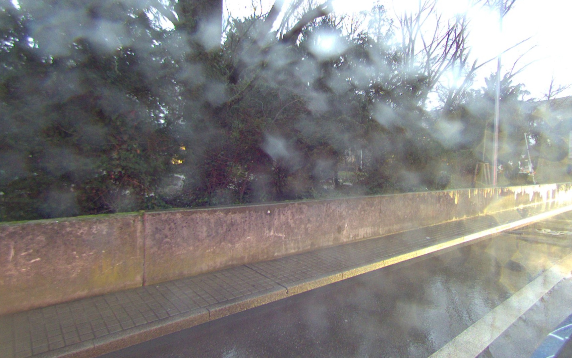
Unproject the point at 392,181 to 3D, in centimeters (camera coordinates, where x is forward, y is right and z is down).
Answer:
(929, 298, 8)

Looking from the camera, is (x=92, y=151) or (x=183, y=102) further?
(x=183, y=102)

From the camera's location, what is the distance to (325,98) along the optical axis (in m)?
9.73

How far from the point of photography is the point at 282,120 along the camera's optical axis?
318 inches

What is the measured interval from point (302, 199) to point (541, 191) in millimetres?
12856

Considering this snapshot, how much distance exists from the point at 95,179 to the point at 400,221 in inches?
233

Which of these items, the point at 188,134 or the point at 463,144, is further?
the point at 463,144

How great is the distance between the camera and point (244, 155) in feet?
23.3

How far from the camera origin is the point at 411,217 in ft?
24.8

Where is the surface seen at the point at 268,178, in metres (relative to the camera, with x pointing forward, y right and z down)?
(7.19, -0.39, 0.00)

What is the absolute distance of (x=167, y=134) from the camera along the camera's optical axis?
5782 millimetres

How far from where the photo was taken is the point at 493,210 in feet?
35.2

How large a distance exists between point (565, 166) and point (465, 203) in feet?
81.6

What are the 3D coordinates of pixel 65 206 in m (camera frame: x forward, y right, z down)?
(4.92, -3.20, 0.38)

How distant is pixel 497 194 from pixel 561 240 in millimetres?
4111

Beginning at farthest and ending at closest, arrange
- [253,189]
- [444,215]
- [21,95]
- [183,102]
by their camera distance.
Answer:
[444,215], [253,189], [183,102], [21,95]

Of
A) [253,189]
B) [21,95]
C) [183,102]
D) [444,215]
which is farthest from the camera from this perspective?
[444,215]

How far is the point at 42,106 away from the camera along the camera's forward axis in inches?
190

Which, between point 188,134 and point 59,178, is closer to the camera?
point 59,178

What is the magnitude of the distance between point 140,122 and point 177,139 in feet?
2.52

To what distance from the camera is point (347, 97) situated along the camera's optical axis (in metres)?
9.50

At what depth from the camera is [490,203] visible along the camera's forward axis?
34.8ft

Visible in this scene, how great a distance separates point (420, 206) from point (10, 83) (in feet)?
26.7
